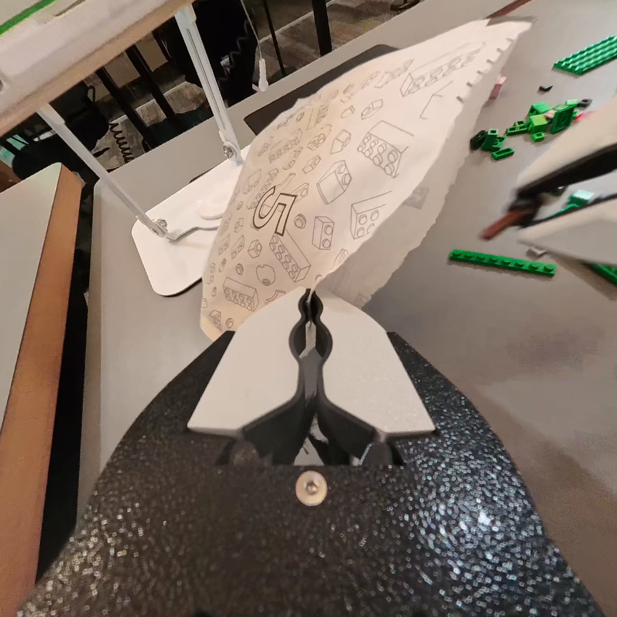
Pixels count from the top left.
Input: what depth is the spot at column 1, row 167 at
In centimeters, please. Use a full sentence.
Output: Measured from the camera, the spot at column 1, row 167 is 178.2 centimeters away.
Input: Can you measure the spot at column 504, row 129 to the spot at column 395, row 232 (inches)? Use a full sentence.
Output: A straight line from the spot at column 504, row 129 to the spot at column 395, row 232 would be 10.1 inches long.
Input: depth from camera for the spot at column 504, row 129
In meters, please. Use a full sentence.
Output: Relative to the camera, the spot at column 504, row 129 sits at a depth of 0.255 meters.
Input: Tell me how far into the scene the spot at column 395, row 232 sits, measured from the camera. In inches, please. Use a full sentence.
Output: The spot at column 395, row 232 sits 4.3 inches from the camera.
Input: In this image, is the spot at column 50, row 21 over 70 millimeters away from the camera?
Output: Yes
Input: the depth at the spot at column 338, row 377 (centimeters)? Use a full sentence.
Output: From the lens, the spot at column 338, row 377 is about 7.8 centimeters away.
